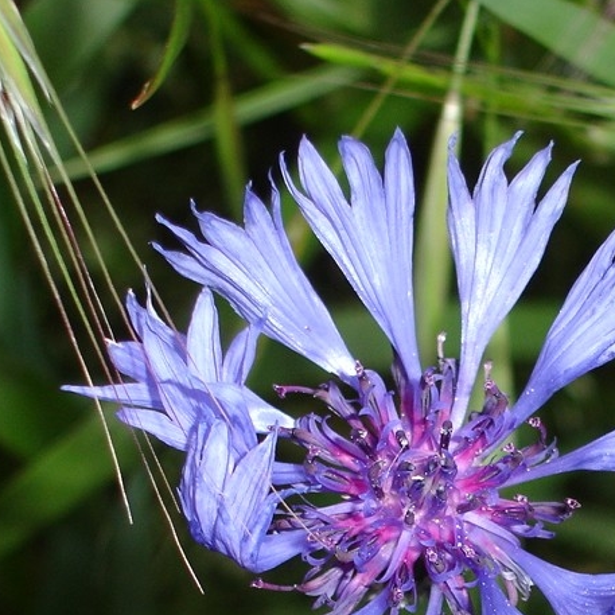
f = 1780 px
Does the violet flower center fall at a range of less than 5 inches from the camera? (yes/no) Yes
Give me the range from the camera to the blue petal seen at (495,246). [inches] I'd say 4.0 inches.
Find the depth of pixel (374,238). [inches] Pixel (374,238) sits about 4.0 inches away.
Tell me the distance from the camera to pixel (244,494). [inches] It's roughly 3.5 inches from the lens.
Would you say pixel (207,255) sits under 2 inches away from the camera? (yes/no) No
how far away is pixel (420,384) from the camera in this shot
[inches] The camera is 4.2 inches from pixel (420,384).
The violet flower center seen at (411,493) is how far from pixel (244,494)? [inches] Straight line: 0.6 inches.
